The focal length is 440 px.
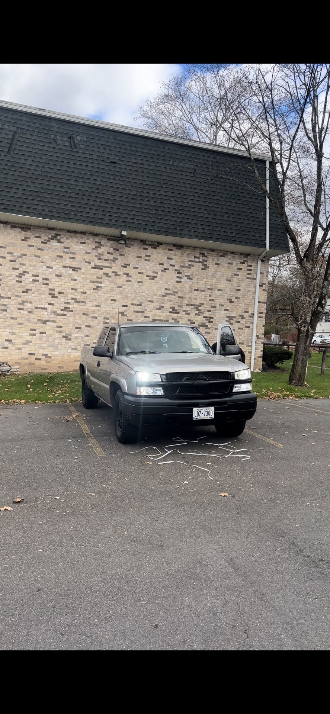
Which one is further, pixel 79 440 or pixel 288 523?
pixel 79 440

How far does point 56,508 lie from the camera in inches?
154

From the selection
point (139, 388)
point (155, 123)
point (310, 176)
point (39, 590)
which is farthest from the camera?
point (155, 123)

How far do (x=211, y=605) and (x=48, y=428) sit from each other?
504 cm

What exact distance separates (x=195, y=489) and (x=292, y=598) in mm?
1887

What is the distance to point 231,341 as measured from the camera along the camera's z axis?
8.77 metres

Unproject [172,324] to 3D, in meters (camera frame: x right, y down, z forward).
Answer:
(0.13, -0.55, 7.49)

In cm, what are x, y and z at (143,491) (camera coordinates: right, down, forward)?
(-22, 133, 436)

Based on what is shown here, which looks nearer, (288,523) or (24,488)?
(288,523)

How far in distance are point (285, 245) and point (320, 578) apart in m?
12.6

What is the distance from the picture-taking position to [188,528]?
140 inches

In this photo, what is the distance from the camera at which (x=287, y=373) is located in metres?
15.5

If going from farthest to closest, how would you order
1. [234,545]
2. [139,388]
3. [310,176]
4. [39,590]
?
[310,176], [139,388], [234,545], [39,590]

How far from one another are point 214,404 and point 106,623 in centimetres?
364

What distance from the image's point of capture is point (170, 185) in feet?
43.3

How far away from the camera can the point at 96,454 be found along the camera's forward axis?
5.63 meters

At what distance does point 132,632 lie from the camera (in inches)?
88.6

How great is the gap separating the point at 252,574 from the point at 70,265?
1124cm

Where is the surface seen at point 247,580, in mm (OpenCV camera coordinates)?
(521, 1404, 2785)

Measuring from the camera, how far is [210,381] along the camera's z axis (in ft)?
19.0

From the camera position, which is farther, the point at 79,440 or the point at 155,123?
the point at 155,123

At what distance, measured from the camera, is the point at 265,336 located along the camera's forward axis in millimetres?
43938

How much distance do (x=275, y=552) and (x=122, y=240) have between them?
11.3 m
